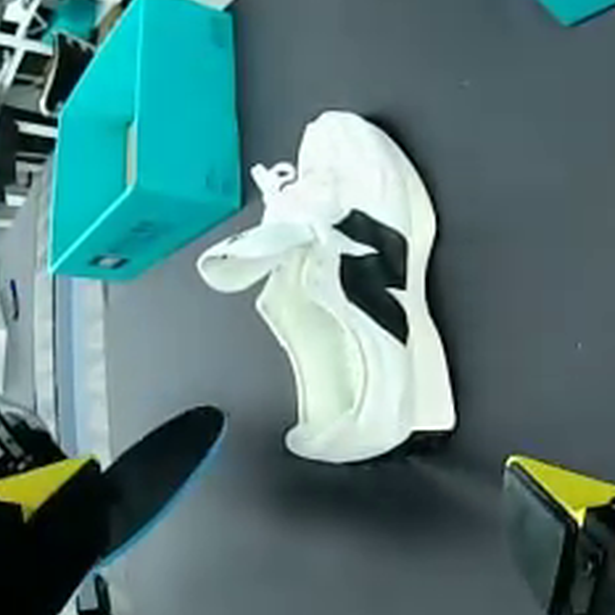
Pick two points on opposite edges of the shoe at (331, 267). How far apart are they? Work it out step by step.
True size ≈ 24.7 cm
Opposite edges: (279, 163), (419, 439)
Size in the image = sqrt((419 - 279)^2 + (439 - 163)^2) = 309 px
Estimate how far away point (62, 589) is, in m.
0.081
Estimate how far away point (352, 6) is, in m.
0.530
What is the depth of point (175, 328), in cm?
75.6
